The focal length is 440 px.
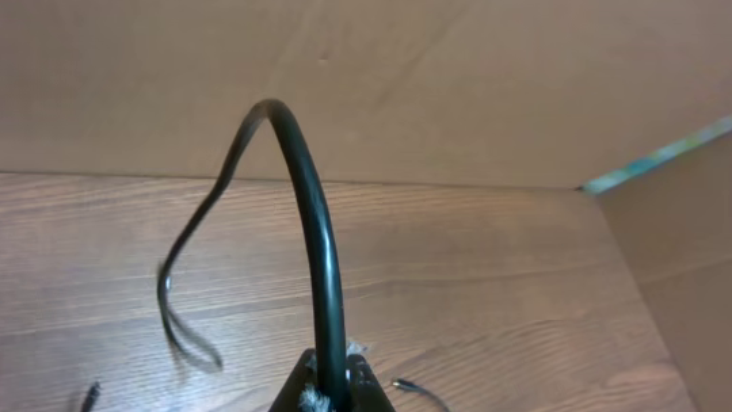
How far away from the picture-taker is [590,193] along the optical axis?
1039 mm

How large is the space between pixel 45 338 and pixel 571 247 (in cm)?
87.5

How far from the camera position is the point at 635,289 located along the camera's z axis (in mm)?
960

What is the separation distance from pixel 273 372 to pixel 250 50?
13.20 inches

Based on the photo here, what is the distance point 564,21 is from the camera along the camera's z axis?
45.0 centimetres

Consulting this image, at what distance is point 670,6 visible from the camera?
1.540ft

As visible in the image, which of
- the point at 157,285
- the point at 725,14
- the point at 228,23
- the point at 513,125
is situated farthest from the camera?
the point at 513,125

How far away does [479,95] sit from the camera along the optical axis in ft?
1.772

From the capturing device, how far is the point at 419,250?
0.680 m

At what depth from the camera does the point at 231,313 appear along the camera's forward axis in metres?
0.484

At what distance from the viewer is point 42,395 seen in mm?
364

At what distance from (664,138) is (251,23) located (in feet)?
2.688

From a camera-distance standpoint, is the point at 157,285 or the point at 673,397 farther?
the point at 673,397

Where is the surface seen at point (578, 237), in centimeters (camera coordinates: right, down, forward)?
(43.7, 6.7, 93.3)

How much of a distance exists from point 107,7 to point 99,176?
23.4 cm

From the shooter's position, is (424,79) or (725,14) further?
(725,14)

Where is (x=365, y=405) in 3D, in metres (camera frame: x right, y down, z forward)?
(0.000, 0.031, 0.067)
